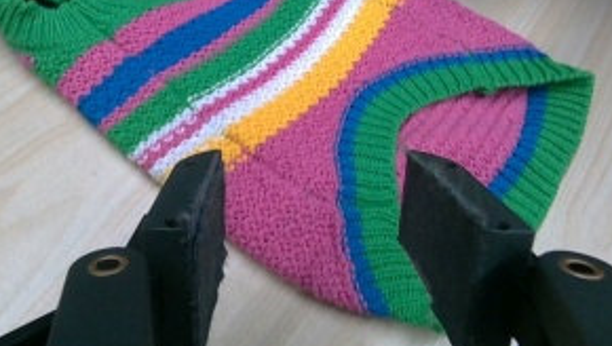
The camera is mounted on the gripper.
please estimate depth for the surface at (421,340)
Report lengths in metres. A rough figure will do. Roughly 0.16 metres.
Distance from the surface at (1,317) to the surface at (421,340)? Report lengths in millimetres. Estimated: 136 millimetres.
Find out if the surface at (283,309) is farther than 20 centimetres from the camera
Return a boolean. false
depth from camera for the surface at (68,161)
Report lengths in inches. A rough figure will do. The camera is 7 inches from the surface at (68,161).
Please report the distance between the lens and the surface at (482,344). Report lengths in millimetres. Somewhere near 80 millimetres.
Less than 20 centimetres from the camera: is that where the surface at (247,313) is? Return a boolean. true
